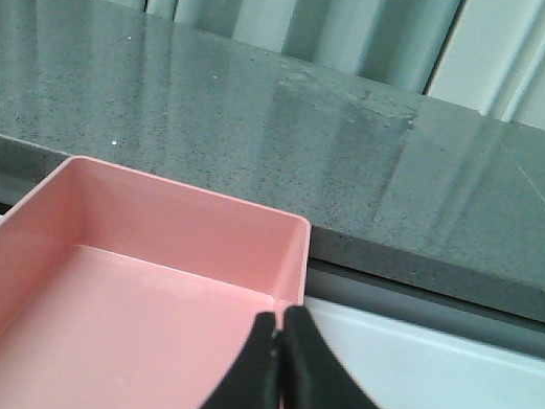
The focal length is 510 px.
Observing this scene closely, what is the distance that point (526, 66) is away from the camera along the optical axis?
3.386 feet

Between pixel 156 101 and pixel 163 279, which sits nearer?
pixel 163 279

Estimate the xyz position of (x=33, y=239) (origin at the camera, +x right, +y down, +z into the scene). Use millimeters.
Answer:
(-204, 30, 445)

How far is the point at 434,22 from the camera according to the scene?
1.038m

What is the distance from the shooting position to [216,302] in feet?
1.704

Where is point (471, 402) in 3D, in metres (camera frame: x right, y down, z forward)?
(0.193, 0.192, 0.500)

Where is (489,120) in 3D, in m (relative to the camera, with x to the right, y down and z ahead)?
(0.444, -0.171, 1.059)

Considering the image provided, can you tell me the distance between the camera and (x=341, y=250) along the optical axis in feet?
1.739

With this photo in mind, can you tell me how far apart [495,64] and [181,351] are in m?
0.895

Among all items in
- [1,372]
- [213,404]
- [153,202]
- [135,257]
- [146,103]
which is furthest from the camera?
[146,103]

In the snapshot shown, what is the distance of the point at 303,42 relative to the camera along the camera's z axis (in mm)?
1097

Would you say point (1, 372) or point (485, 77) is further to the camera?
point (485, 77)

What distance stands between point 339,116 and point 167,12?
468mm

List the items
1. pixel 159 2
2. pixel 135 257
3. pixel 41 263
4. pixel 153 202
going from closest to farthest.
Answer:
pixel 41 263
pixel 153 202
pixel 135 257
pixel 159 2

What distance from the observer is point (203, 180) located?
53.9 centimetres

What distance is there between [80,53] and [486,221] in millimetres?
607

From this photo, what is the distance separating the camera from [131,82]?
0.720 m

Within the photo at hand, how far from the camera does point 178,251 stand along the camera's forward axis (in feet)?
1.757

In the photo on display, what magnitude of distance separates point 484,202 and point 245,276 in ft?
1.153

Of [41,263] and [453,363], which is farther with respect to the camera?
[453,363]

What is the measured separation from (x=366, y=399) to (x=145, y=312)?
43.2 centimetres

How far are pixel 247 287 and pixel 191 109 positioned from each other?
0.275 meters

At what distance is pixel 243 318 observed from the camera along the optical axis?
511 mm
